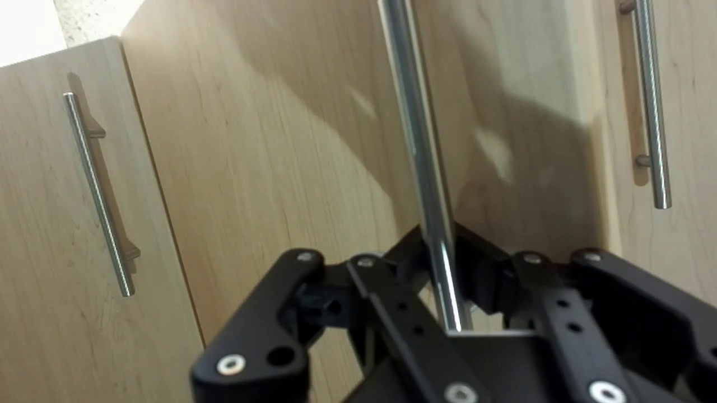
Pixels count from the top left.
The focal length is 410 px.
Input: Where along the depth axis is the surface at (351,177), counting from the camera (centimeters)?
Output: 38.7 cm
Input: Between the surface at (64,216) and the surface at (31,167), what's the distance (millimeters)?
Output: 61 mm
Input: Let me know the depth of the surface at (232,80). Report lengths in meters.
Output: 0.390 m
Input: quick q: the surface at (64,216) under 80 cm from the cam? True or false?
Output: true
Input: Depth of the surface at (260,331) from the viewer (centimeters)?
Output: 9.2 cm
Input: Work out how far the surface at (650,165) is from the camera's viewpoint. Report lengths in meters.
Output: 0.329 m
